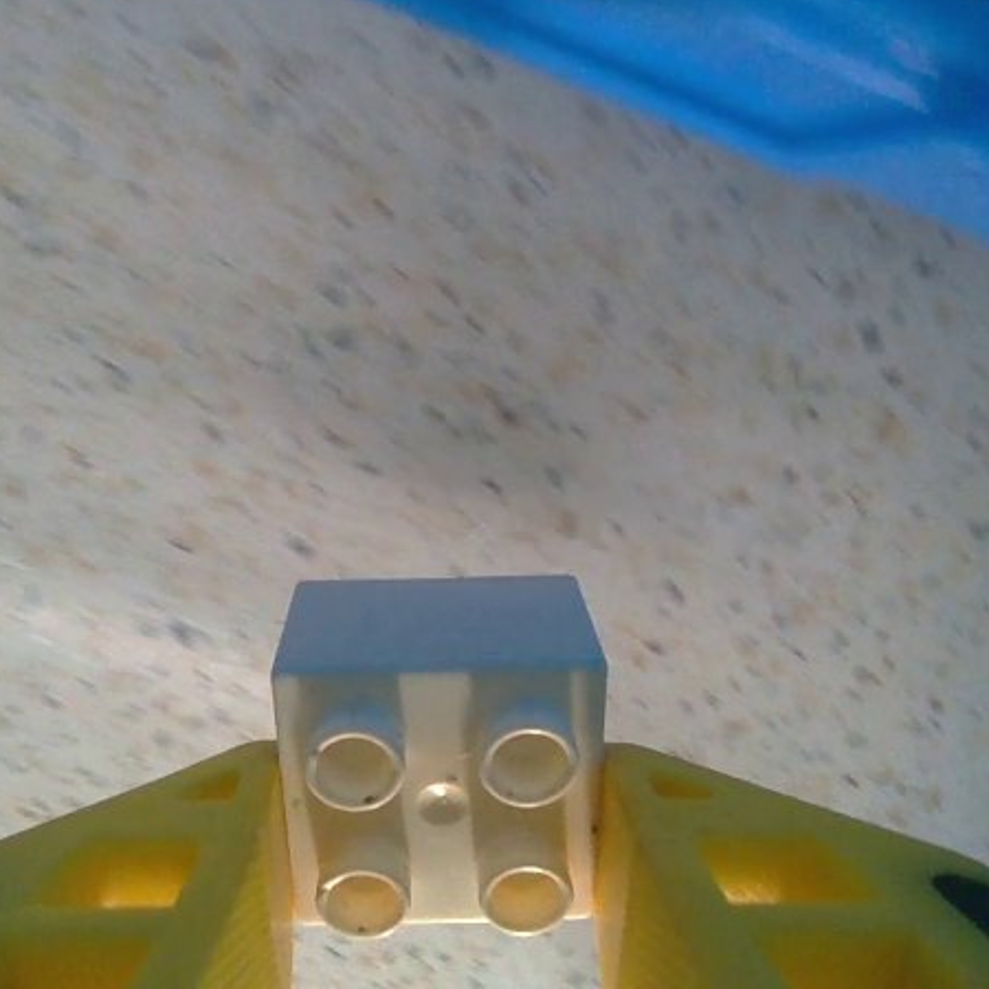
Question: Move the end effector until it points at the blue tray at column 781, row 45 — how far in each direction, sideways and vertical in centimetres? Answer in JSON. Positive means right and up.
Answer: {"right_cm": 3.1, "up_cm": 7.3}

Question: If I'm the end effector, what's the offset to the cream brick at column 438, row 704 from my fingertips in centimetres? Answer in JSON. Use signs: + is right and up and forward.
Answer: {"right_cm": -0.1, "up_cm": 1.6, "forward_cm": -0.5}

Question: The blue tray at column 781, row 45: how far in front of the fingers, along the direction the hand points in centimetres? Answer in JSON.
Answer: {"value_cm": 1.9}

